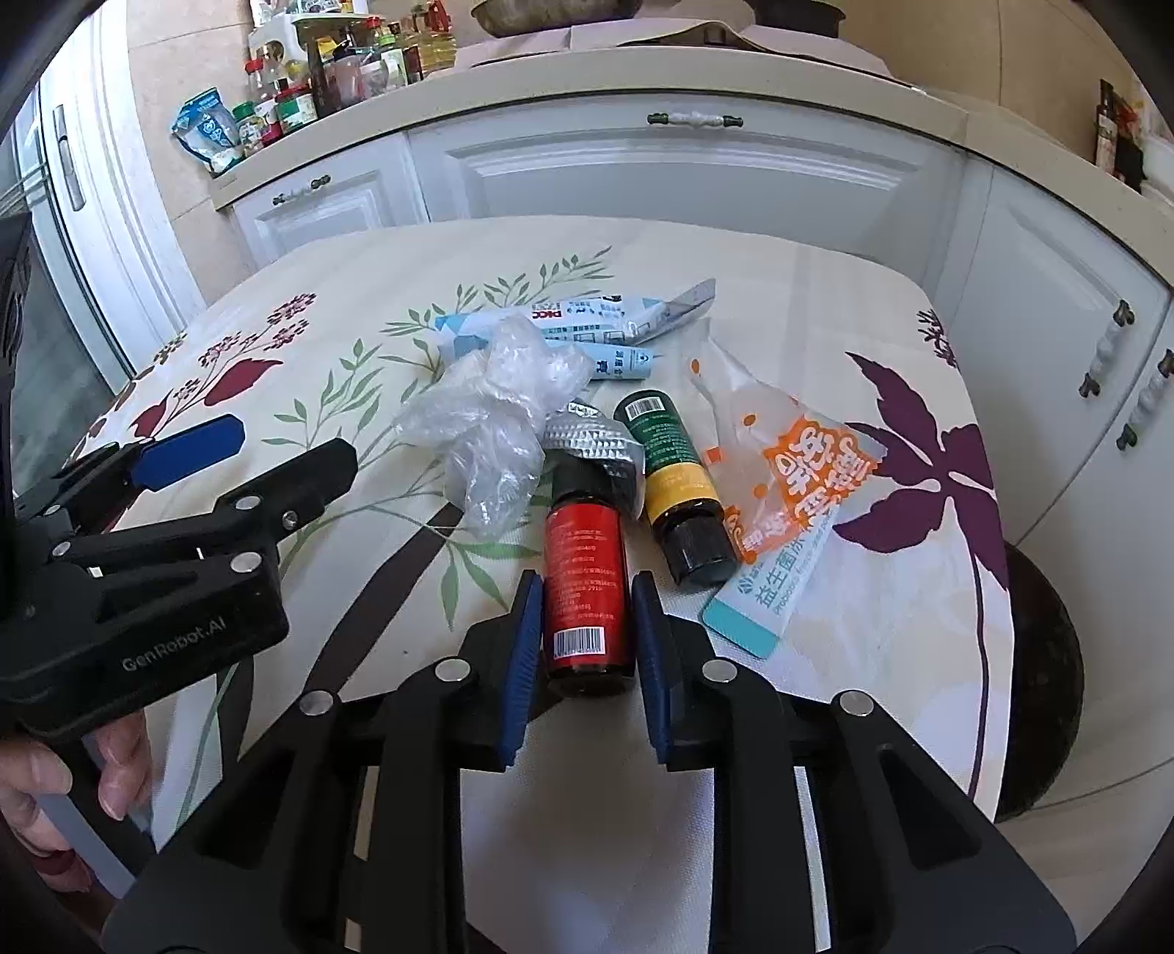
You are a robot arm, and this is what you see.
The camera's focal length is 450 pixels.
The red bottle is roughly 2.1 cm across.
